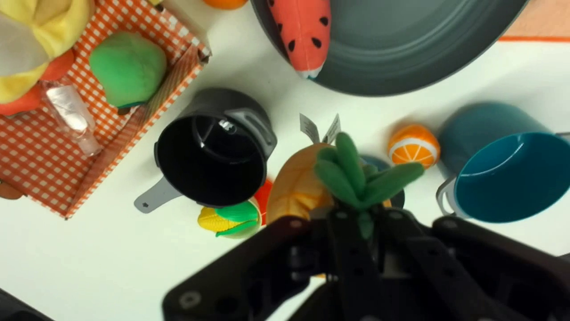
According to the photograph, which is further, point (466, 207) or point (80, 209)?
point (80, 209)

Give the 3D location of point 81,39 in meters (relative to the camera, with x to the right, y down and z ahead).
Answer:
(-0.217, -0.130, 0.346)

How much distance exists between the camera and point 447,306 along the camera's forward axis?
0.076 m

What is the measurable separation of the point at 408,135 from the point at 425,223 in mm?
179

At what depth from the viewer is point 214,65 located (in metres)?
0.362

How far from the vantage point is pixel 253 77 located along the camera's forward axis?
14.49 inches

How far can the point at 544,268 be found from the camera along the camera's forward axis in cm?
9.6

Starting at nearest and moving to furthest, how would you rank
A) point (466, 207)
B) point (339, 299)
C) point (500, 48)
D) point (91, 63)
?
point (339, 299) < point (91, 63) < point (500, 48) < point (466, 207)

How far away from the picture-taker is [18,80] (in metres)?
0.291

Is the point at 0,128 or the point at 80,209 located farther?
the point at 80,209

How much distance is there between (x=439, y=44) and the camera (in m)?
0.325

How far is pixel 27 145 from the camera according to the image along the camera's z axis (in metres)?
0.369

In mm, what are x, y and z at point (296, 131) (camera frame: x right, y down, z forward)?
(12, -37, 404)

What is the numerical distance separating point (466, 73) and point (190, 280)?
0.367m

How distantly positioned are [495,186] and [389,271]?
0.359 m

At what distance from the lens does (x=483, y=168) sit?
1.348ft

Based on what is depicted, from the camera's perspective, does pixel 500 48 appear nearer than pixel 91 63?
No

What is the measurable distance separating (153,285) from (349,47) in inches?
20.71

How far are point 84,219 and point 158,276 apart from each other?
0.160 metres

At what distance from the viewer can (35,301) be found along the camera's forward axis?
637mm

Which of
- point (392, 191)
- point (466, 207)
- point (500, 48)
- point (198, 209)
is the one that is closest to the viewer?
point (392, 191)

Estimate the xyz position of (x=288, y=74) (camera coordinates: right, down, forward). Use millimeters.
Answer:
(3, -97, 365)

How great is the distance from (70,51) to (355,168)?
1.113 ft
